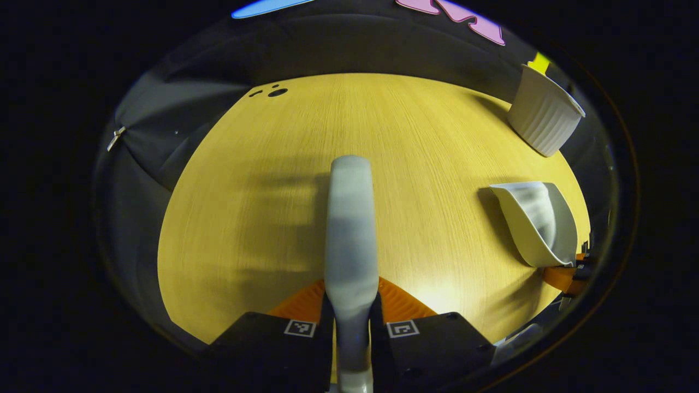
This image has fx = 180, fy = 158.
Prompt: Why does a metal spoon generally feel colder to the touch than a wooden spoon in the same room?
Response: Metal conducts heat away from the hand more quickly than wood does.

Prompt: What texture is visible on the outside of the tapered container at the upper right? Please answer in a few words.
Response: Vertical ribs or ridges

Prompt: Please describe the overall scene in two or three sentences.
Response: A gripper with black and orange parts holds a long, pale object upright over a yellowish tabletop. On the right are a white scoop-shaped object, with a black and orange device beside it, and a pale tapered container. Dark fabric surrounds the table, and the view is framed by a black, rounded border.

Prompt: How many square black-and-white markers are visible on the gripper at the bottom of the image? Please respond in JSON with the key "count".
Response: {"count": 2}

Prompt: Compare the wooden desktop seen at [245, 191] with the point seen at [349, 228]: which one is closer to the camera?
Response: the point seen at [349, 228]

